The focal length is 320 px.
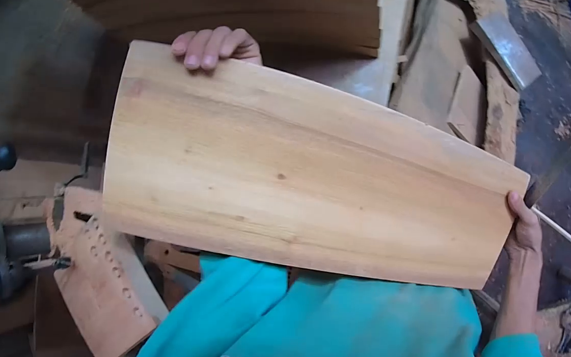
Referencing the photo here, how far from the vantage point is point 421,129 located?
1.059ft

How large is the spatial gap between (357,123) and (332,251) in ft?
0.475

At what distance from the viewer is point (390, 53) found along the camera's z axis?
51.3 centimetres

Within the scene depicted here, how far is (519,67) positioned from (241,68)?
107.2cm

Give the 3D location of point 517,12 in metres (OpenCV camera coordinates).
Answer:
(1.156, -0.951, 1.161)

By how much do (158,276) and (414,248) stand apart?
69.5 cm

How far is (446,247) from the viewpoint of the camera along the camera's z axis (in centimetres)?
36.3

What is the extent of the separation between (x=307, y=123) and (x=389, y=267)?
0.202 meters

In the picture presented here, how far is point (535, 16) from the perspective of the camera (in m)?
1.118

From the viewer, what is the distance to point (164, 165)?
0.975 feet

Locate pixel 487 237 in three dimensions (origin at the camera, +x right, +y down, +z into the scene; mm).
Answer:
(279, 77, 367)

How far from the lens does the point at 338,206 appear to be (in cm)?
33.4

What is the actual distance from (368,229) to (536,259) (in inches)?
11.22

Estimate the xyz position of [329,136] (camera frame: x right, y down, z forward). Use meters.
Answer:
(0.043, -0.042, 0.311)

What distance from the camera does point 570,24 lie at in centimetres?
102.9

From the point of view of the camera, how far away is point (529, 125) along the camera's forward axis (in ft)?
3.731

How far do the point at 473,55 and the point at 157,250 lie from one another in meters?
1.312

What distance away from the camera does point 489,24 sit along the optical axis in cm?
85.3
